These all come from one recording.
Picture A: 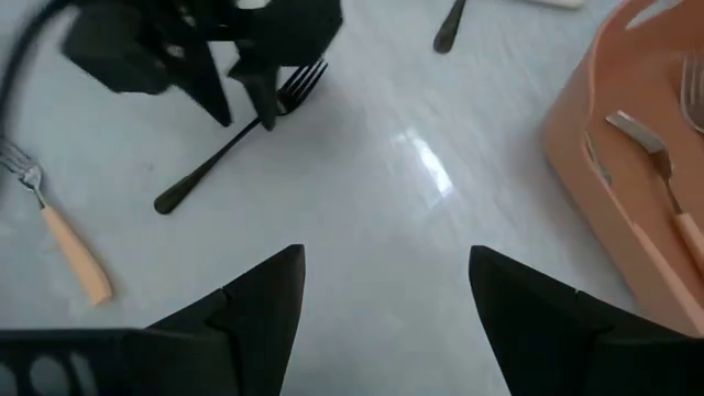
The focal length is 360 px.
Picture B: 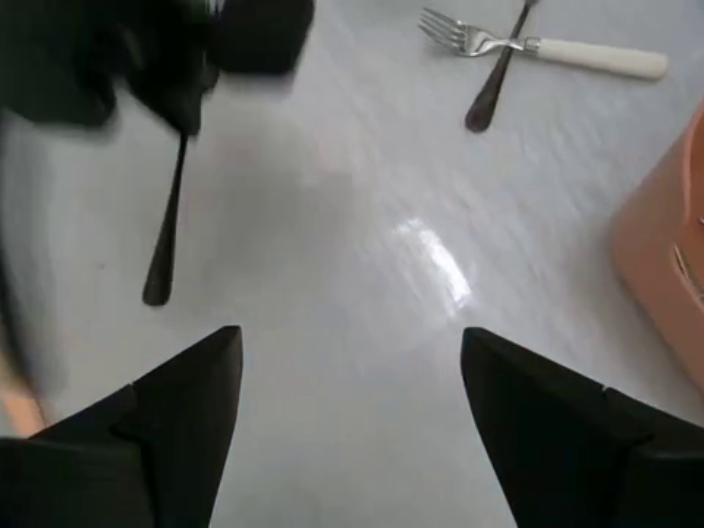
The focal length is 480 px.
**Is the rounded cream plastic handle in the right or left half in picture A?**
left

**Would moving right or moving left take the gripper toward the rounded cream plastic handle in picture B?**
right

